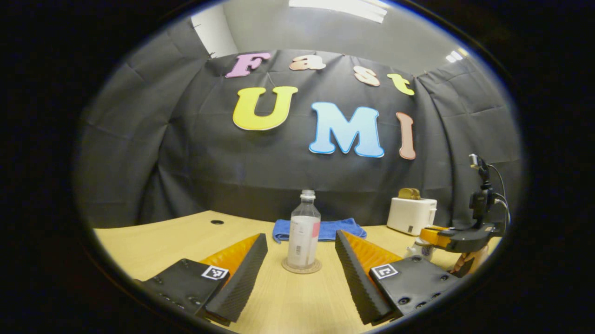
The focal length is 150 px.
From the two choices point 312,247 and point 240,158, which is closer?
point 312,247

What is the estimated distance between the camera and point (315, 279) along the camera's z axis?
0.240m

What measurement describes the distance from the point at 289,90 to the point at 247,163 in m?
0.534

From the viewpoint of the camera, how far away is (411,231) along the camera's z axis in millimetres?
439

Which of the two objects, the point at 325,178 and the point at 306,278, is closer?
the point at 306,278

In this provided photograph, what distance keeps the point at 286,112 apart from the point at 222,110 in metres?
0.383

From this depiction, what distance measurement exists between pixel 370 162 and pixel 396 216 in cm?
34.2

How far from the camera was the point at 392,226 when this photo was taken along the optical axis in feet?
1.894

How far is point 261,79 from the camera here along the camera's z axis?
776mm

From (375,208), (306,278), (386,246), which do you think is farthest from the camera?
(375,208)

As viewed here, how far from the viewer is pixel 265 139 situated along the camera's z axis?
0.706m

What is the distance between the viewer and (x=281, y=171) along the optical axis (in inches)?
27.08

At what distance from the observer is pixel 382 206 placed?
67.4 centimetres

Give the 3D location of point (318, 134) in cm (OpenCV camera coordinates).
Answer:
(9.8, -19.2, 69.5)

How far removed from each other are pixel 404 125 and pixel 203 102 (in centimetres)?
129.6

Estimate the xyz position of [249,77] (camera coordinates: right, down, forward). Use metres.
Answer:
(-0.323, -0.708, 0.779)

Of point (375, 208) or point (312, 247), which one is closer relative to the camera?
point (312, 247)

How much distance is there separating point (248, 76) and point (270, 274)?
1.158 m

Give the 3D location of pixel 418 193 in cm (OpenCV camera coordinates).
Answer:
(55.7, 12.6, 51.0)

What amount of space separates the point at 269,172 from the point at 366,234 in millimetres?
536

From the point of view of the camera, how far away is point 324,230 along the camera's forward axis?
55.3cm

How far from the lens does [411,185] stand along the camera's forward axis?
0.696 metres

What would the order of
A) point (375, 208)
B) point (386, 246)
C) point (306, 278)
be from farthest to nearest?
point (375, 208) → point (386, 246) → point (306, 278)
